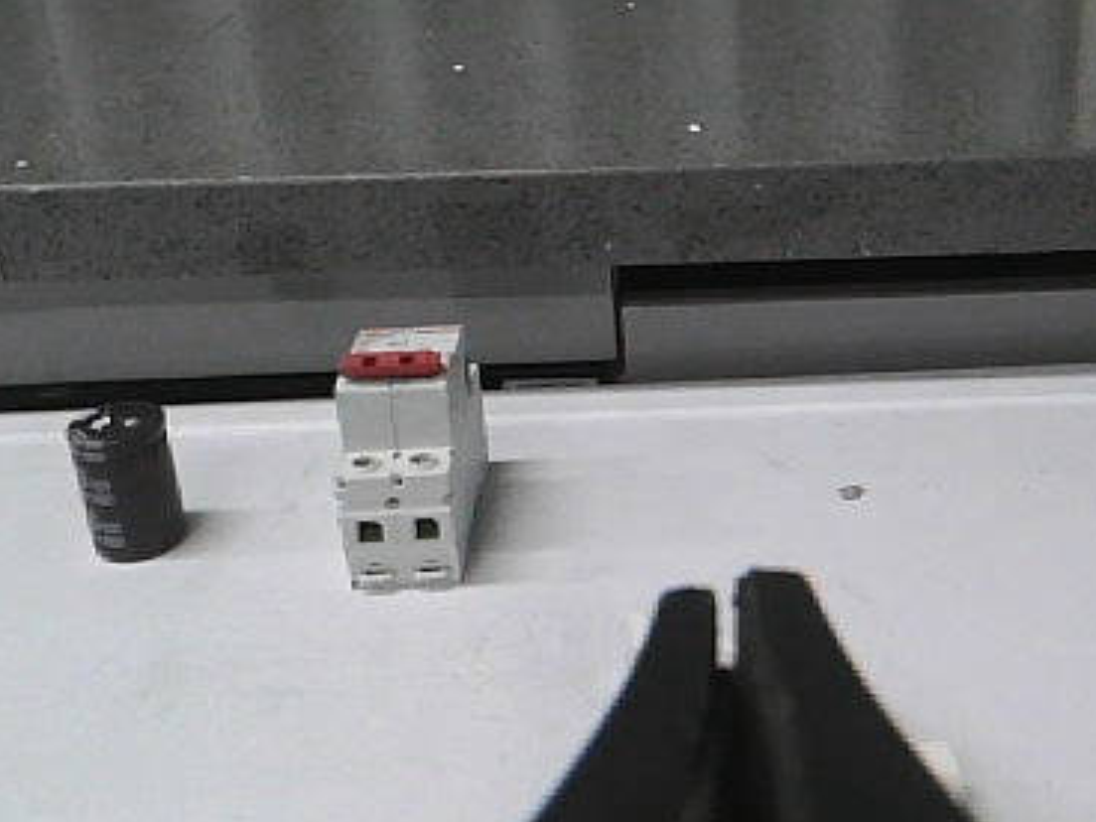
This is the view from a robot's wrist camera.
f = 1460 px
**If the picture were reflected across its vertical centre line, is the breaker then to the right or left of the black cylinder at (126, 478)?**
left

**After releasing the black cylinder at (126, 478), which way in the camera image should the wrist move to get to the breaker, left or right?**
right

